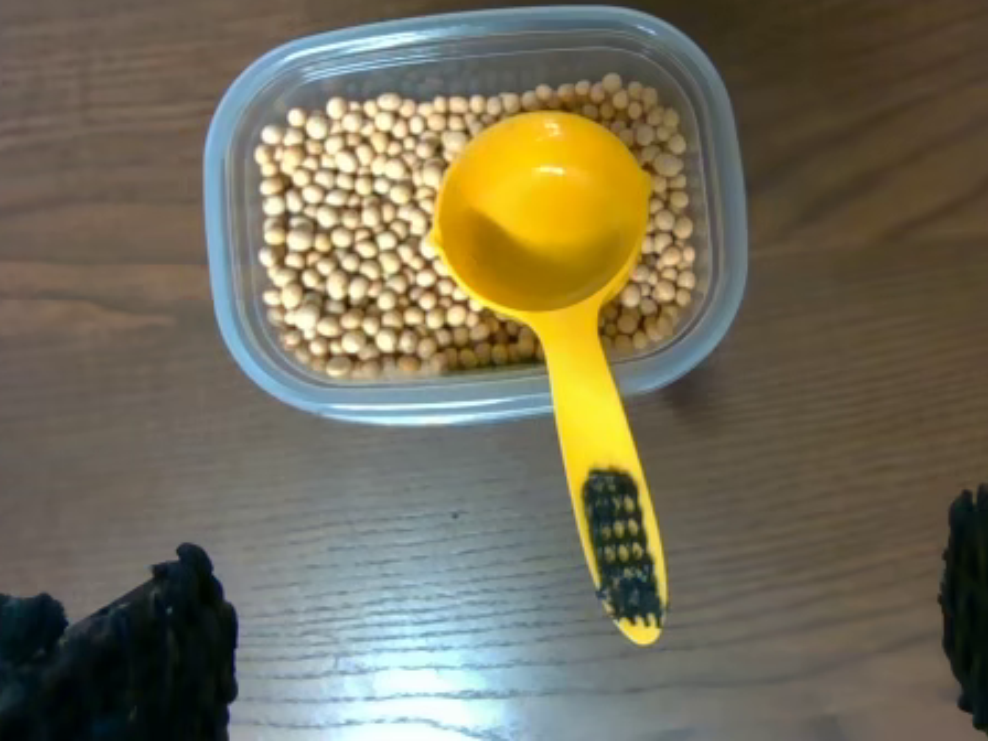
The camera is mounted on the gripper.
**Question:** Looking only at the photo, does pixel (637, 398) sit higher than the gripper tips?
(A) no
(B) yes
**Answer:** (B) yes

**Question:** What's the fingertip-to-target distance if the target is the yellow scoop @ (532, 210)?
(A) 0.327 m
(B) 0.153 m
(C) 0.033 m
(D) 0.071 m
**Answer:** (B) 0.153 m

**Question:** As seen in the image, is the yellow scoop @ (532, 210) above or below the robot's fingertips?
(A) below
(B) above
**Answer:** (B) above

